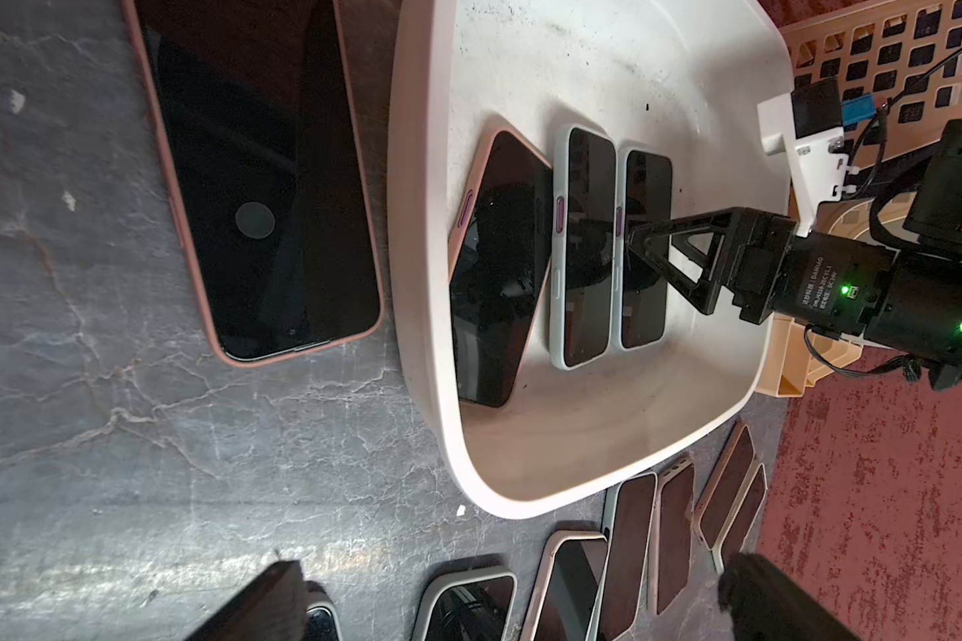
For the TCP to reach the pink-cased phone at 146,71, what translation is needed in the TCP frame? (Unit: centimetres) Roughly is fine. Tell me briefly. Move 13 cm left, 9 cm up and 11 cm forward.
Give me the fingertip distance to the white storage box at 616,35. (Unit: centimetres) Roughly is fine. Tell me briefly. Estimated at 33 cm.
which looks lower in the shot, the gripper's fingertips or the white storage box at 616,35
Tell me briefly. The gripper's fingertips are lower in the shot.
